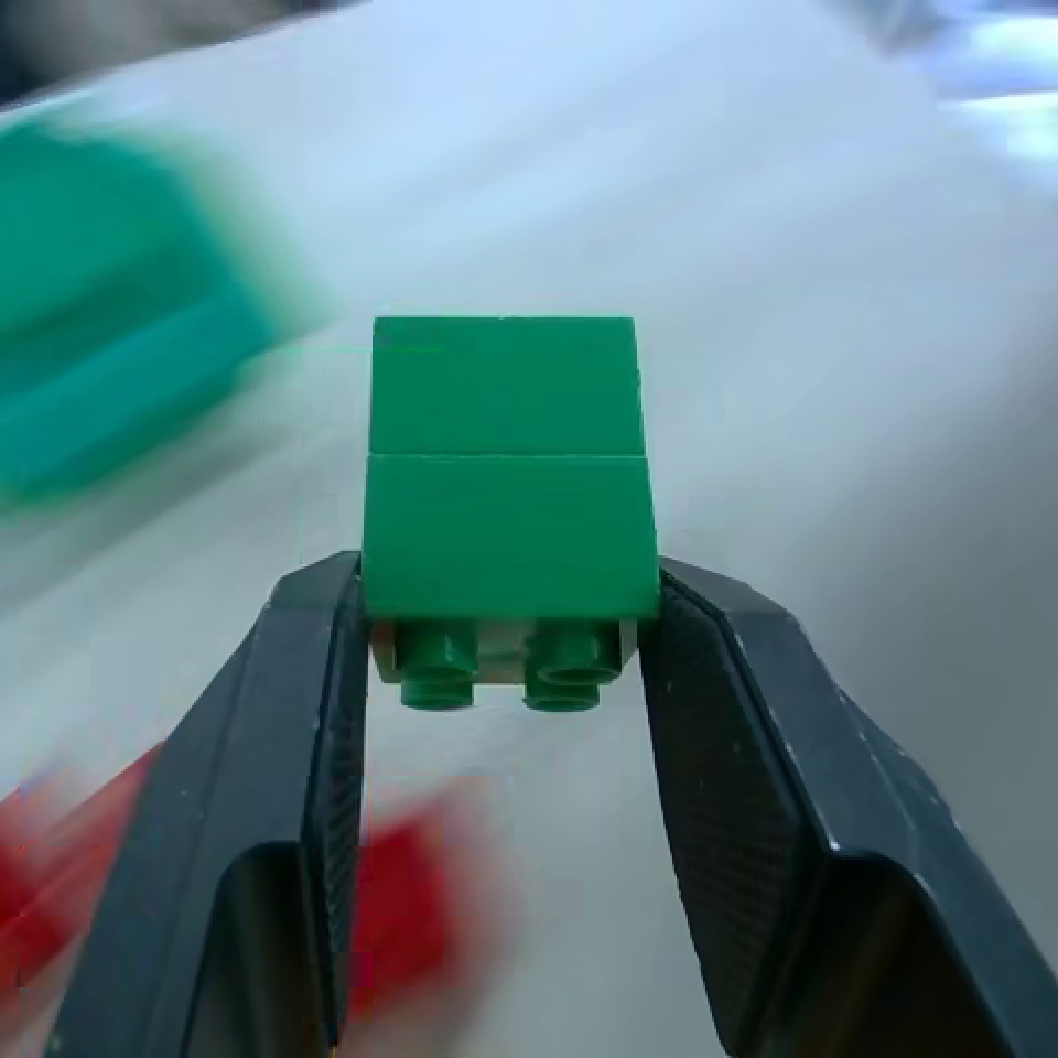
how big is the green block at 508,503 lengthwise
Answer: 4.2 cm
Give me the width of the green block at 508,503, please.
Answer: 3.0 cm
